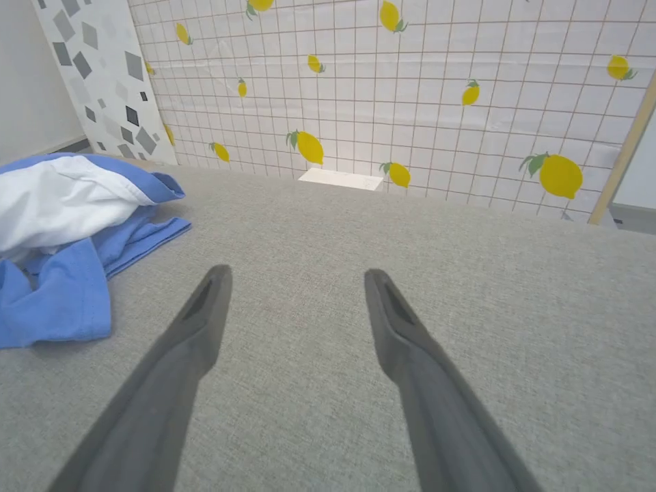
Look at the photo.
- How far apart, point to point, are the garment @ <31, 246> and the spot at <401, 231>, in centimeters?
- 31 cm
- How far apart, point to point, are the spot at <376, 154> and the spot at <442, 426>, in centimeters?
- 89 cm
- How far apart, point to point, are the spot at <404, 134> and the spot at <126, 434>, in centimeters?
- 88 cm
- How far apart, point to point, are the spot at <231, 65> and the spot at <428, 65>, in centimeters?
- 53 cm
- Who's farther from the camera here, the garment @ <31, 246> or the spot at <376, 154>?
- the spot at <376, 154>
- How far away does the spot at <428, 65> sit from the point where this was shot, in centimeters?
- 74 cm
